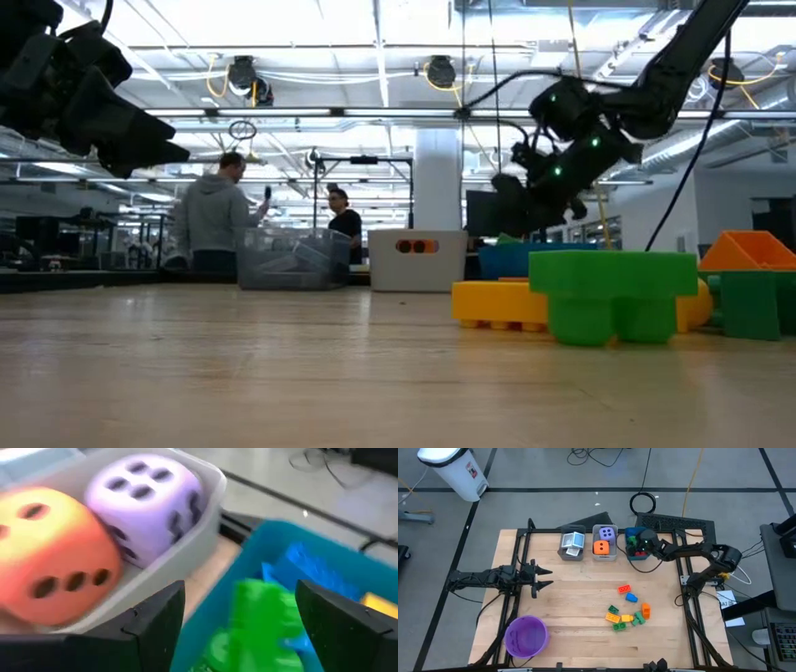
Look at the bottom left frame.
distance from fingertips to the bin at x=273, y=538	8.4 cm.
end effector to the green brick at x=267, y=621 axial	1.2 cm.
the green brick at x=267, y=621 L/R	Right.
